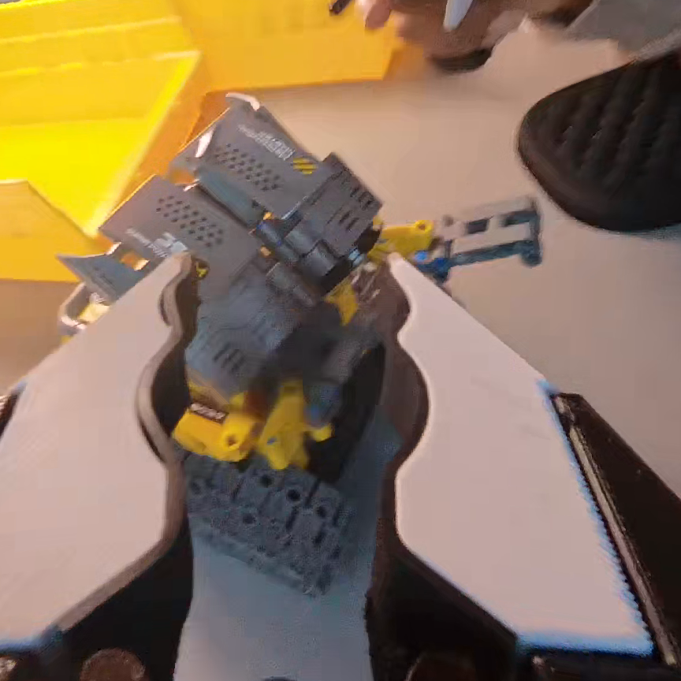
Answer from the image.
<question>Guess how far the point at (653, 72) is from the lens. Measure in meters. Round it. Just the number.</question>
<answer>0.41</answer>
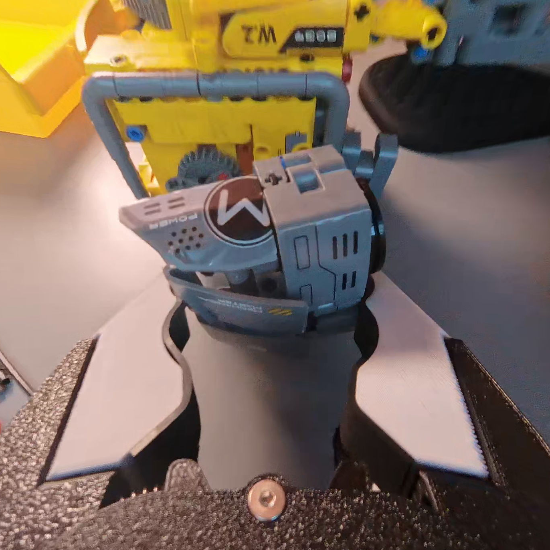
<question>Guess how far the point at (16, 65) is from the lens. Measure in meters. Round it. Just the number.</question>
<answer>0.35</answer>
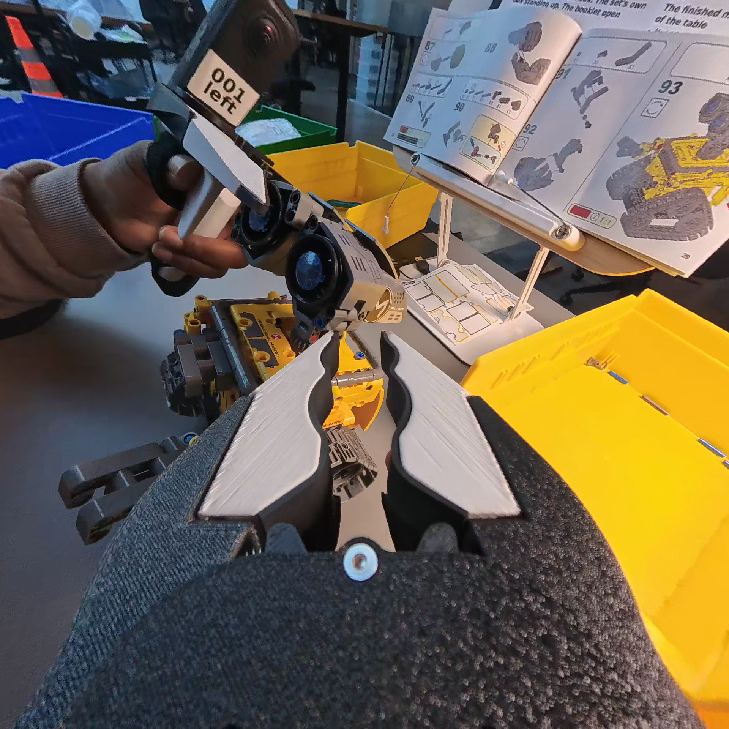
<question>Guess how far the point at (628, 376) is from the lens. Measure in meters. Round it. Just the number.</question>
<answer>0.38</answer>
